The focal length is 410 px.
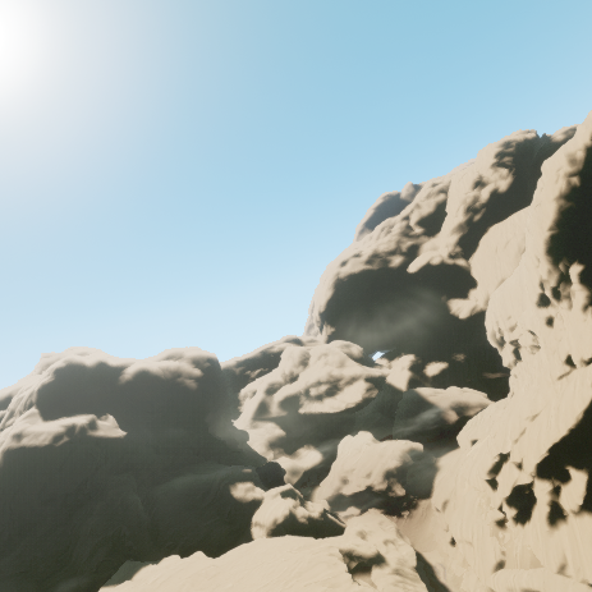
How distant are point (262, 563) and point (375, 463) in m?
32.3

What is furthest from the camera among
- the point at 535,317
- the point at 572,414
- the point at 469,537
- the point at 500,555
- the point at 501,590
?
the point at 535,317

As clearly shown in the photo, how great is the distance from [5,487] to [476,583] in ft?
178

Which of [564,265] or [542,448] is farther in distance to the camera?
[564,265]

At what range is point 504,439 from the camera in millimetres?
42683

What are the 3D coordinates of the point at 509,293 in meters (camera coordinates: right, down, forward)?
(32.49, -0.33, 59.90)

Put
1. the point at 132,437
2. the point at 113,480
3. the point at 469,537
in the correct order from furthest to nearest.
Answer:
1. the point at 132,437
2. the point at 113,480
3. the point at 469,537

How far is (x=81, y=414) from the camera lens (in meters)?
60.2

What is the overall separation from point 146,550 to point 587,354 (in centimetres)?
5265

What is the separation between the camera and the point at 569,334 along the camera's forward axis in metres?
39.9

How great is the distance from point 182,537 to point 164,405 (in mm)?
26414

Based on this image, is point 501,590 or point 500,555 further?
point 500,555

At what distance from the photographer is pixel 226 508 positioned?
184 ft

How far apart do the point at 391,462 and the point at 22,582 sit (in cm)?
4907

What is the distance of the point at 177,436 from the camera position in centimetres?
6683

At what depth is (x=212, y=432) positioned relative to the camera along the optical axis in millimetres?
74268

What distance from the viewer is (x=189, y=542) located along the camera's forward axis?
169ft

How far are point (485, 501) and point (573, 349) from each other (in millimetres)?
20600

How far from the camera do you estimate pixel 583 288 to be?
37.4m

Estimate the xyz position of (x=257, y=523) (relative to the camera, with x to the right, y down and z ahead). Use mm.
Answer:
(-4635, 28664, 52218)

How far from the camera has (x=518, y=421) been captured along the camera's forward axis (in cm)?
4147

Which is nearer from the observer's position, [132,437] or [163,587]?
[163,587]

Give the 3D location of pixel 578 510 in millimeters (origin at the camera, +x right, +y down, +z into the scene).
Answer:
(23606, 17932, 32700)
